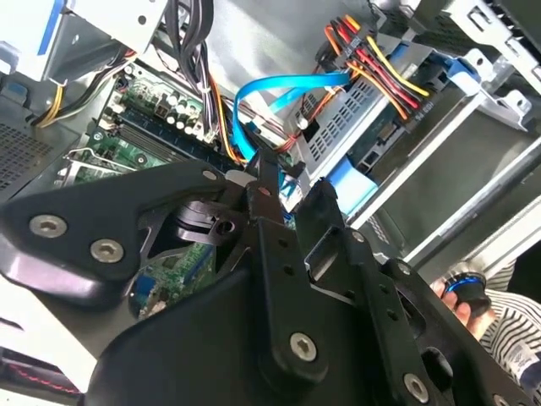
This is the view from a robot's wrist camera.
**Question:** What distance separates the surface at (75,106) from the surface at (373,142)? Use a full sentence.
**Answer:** Between the surface at (75,106) and the surface at (373,142), the distance is 10.0in.

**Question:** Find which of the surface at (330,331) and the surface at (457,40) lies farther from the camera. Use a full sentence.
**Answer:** Of the surface at (330,331) and the surface at (457,40), the one farther from the camera is the surface at (457,40).

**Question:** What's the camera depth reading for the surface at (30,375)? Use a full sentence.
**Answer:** The z-distance from the camera to the surface at (30,375) is 10.6in.

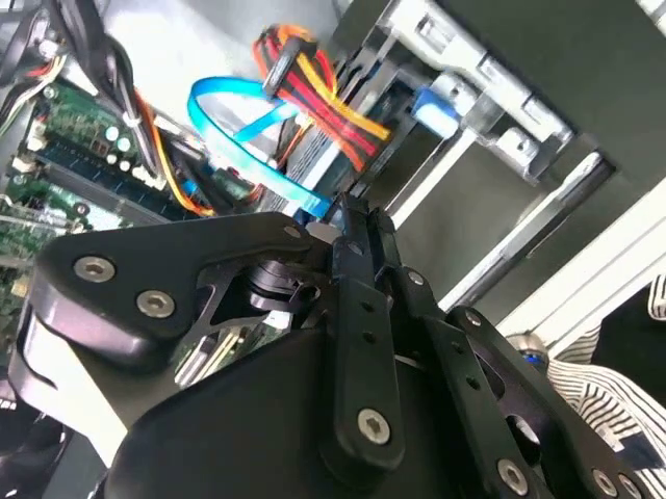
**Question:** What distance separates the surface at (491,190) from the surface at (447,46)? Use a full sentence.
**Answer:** Between the surface at (491,190) and the surface at (447,46), the distance is 4.5in.

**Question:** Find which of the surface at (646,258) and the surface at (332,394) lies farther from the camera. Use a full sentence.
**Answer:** Of the surface at (646,258) and the surface at (332,394), the one farther from the camera is the surface at (646,258).

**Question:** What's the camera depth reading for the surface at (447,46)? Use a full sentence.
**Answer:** The z-distance from the camera to the surface at (447,46) is 5.0in.

